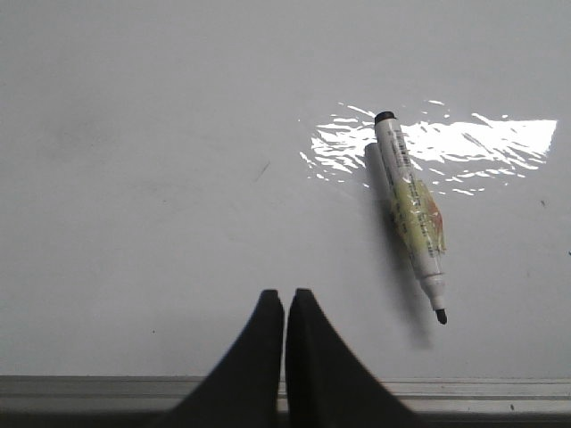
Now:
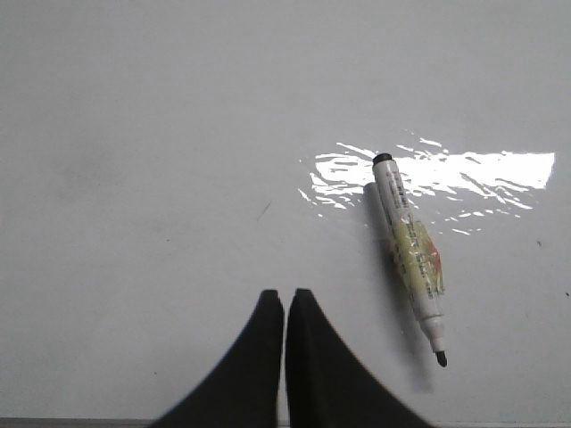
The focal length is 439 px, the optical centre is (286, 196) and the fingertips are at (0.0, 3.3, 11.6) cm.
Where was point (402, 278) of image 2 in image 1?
[403, 237]
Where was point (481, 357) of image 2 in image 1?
[481, 314]
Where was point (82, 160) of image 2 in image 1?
[75, 118]
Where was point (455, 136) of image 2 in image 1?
[458, 98]
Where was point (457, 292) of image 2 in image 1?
[458, 251]
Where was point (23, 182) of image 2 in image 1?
[16, 141]
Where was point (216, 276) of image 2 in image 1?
[214, 238]
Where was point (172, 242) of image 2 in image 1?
[169, 203]
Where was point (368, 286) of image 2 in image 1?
[367, 246]
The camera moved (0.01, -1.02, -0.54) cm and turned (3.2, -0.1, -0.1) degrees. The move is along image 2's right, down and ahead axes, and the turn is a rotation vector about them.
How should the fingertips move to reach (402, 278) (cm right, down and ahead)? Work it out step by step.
Same point in image 1: (403, 237)
Lens distortion: small
Without the rotation = (403, 237) rotated by (-3.2, 0.1, 0.1) degrees = (405, 262)
Shift in y = 262 − 278 = -16 px
Pixels from centre = 262 − 196 = 66 px
Depth = (focal length × move down − pixels from centre × move ahead) / shift = (439 × (-1.02) − 66 × (-0.54)) / (-16) = (-447.78 − (-35.64)) / (-16) = -412.14 / (-16) = 25.8 cm
Right of the camera = (x − centre x) × depth / focal length = (402 − 286) × 25.8 / 439 = 6.8 cm
Down from the camera = (y − centre y) × depth / focal length = (278 − 196) × 25.8 / 439 = 4.8 cm
From the fingertips = (right, down, depth) − fingertips = (6.8, 4.8, 25.8) − (0.0, 3.3, 11.6) = (6.8, 1.5, 14.2) cm
Between the fingers? no
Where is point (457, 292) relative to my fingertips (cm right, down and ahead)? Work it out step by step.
Same point in image 1: (458, 251)
Lens distortion: small, but there's too little parallax to triangulate reliably
Depth ≈ 27.7 cm
Right of the camera = (x − centre x) × depth / focal length = (457 − 286) × 27.7 / 439 = 10.8 cm
Down from the camera = (y − centre y) × depth / focal length = (292 − 196) × 27.7 / 439 = 6.1 cm
From the fingertips = (right, down, depth) − fingertips = (10.8, 6.1, 27.7) − (0.0, 3.3, 11.6) = (10.8, 2.8, 16.1) cm
Between the fingers? no
